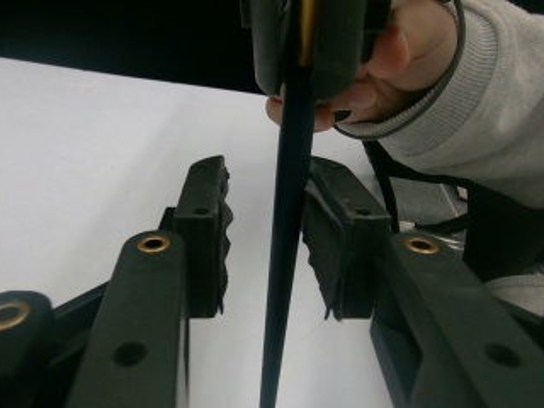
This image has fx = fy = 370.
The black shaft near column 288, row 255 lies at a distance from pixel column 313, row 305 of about 13.7cm.
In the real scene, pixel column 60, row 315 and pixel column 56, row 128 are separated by 35.7cm, point to point.
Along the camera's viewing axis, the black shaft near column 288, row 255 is 10.6cm out.
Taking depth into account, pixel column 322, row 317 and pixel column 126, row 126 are 28.5cm apart.
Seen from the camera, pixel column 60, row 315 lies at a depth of 6.5cm.
